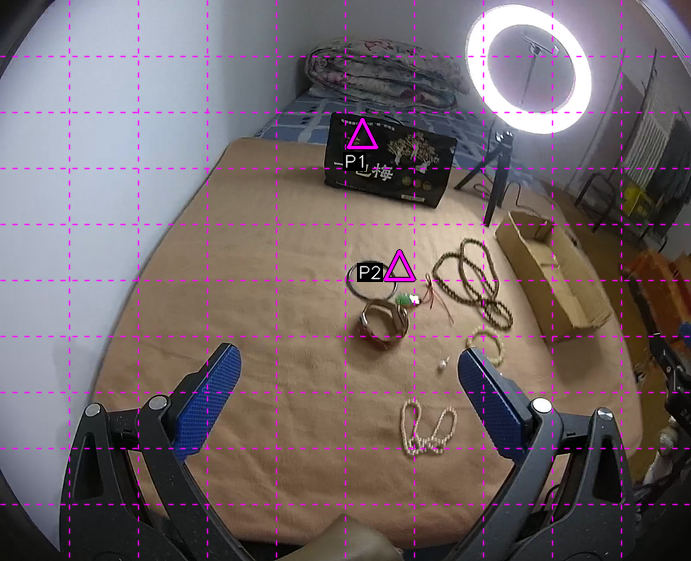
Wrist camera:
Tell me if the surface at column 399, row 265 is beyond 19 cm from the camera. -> Yep
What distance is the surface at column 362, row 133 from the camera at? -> 43.1 cm
